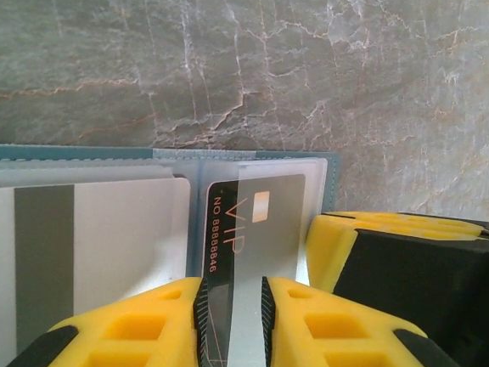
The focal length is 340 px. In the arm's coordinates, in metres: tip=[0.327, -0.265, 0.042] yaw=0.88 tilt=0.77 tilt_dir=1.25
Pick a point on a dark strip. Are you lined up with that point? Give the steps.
Dark strip: at (44, 208)
Where the gripper would land if lowered vertically: (200, 271)
Error right in the picture ~ -0.039 m
Error up in the picture ~ 0.029 m
Picture right, in the arm's axes = (cos(yaw), sin(yaw)) = (cos(0.88), sin(0.88)) = (0.637, 0.771)
Picture up, in the arm's axes = (-sin(yaw), cos(yaw)) = (-0.771, 0.637)
Move = error right * picture right + error up * picture up = -0.039 * (0.637, 0.771) + 0.029 * (-0.771, 0.637) = (-0.047, -0.012) m
Target = tip + move = (0.327, -0.265) + (-0.047, -0.012) = (0.280, -0.277) m
Distance to move = sqrt((-0.047)**2 + (-0.012)**2) = 0.049 m
Lined up (within 0.02 m)? 0.049 >= 0.02, so no
